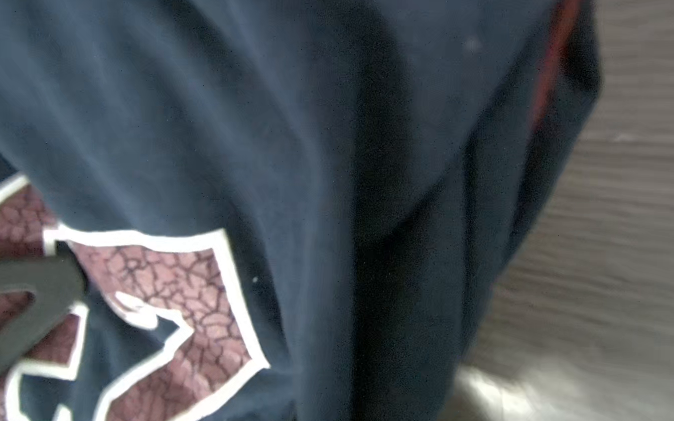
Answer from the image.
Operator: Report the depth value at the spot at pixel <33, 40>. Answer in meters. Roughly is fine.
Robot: 0.09
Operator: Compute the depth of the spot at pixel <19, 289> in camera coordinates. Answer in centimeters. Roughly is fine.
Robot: 12
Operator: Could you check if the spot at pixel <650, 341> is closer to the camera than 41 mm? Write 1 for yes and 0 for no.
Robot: 0
